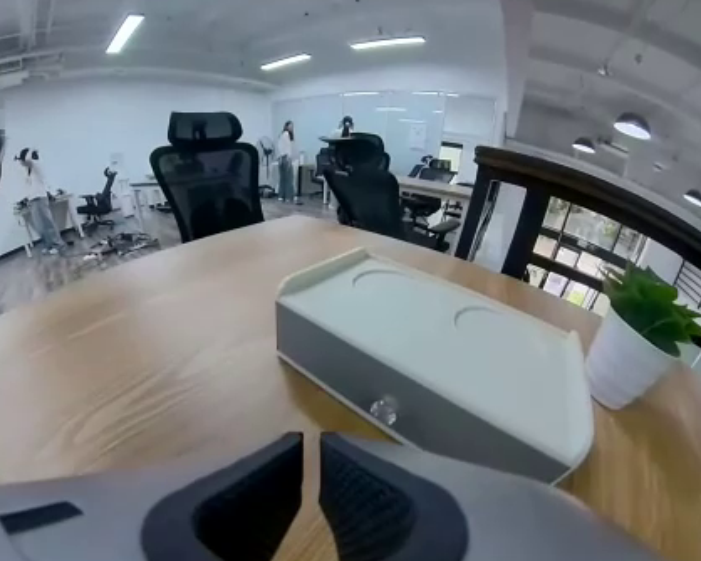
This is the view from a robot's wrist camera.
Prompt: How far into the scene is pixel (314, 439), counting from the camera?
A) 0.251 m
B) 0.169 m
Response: B

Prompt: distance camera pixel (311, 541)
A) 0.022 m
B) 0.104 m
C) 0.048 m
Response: B

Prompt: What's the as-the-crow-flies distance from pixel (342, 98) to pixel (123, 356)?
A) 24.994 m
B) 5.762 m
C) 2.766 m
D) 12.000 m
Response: B

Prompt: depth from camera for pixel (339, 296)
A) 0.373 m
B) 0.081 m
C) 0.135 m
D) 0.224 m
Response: D

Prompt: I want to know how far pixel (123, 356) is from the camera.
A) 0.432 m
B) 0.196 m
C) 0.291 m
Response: B

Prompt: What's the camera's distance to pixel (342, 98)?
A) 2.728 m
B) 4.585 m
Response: B

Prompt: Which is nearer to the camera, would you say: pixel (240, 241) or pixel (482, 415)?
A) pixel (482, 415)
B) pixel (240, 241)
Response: A

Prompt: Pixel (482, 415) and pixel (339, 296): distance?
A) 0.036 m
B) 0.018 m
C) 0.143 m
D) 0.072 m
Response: C

